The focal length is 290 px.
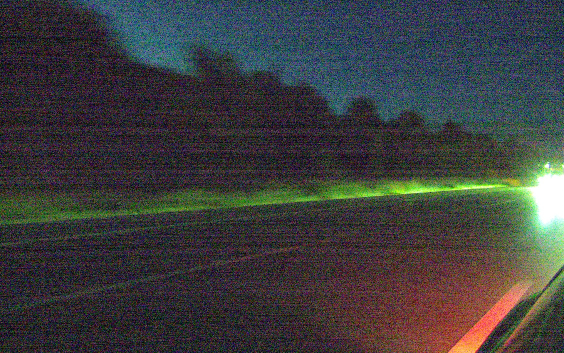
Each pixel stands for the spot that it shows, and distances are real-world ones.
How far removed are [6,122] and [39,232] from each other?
23.7 feet

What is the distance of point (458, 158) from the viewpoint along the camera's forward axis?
45271 millimetres

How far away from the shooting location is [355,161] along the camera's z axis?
2827 cm

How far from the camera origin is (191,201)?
1223 cm

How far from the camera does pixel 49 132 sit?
12.3m

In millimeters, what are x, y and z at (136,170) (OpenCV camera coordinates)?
(-6823, -123, 14041)

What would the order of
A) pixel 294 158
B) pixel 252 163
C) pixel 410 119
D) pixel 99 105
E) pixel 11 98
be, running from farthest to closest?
pixel 410 119 → pixel 294 158 → pixel 252 163 → pixel 99 105 → pixel 11 98

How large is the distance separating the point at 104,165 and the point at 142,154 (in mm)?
1804

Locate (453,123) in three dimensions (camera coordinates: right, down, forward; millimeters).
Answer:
(31124, -8426, 51941)

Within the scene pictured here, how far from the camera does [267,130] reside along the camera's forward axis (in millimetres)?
22350

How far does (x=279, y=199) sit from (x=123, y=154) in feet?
25.8

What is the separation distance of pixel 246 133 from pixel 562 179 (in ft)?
165

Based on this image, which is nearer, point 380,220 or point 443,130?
point 380,220

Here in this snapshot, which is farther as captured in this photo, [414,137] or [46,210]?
[414,137]

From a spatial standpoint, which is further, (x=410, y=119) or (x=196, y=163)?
(x=410, y=119)

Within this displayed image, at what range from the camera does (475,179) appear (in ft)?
118

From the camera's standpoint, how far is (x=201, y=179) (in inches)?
599

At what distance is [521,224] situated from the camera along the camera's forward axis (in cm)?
898

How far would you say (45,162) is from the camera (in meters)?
12.3

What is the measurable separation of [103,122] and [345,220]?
1170cm

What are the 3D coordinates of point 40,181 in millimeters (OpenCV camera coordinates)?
(-8935, 322, 10945)

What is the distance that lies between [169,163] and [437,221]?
40.7 ft

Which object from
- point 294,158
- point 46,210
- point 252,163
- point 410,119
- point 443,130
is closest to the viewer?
point 46,210
